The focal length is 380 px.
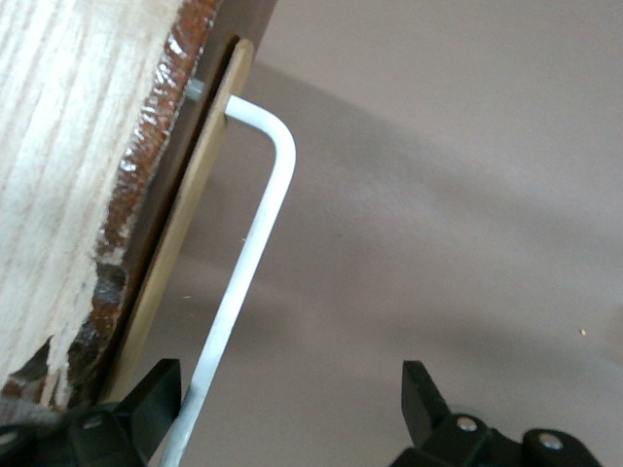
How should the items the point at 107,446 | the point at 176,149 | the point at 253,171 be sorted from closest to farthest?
1. the point at 107,446
2. the point at 176,149
3. the point at 253,171

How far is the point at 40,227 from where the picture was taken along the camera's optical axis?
10.8 cm

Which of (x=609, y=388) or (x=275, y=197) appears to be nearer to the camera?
(x=275, y=197)

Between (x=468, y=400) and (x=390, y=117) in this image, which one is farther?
(x=468, y=400)

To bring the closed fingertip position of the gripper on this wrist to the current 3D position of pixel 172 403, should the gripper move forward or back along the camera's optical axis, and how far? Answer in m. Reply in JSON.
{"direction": "back", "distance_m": 0.022}

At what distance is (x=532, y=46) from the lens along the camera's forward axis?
30.2 cm

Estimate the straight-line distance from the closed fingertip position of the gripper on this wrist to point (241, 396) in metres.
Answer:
0.153

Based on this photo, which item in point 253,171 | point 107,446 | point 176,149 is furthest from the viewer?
point 253,171

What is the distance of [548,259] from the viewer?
0.318m

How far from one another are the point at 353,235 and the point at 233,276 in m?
0.175

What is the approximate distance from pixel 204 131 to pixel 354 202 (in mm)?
181

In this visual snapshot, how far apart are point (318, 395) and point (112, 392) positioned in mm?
200

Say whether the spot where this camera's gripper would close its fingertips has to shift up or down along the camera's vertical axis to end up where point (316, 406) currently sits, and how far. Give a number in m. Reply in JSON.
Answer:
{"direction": "down", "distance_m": 0.074}

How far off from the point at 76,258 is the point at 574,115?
366 mm

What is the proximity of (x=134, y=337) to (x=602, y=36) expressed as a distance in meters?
0.401

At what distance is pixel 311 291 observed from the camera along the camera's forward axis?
0.296 metres

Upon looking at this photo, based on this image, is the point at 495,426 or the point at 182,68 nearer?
the point at 182,68

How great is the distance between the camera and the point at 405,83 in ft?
0.961

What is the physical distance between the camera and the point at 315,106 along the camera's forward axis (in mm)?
287

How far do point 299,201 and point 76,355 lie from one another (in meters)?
0.201

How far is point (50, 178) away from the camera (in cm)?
10.7

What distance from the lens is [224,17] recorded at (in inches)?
4.30

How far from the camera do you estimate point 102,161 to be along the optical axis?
10.5 centimetres

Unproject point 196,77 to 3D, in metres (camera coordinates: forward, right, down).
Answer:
(0.106, -0.033, -0.045)

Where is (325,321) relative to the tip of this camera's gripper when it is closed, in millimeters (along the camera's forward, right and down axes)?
(135, 19, 4)

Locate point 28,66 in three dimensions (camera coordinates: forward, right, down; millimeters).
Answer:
(103, -79, -47)

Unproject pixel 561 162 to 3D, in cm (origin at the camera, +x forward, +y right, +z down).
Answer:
(31.2, 20.6, -6.3)
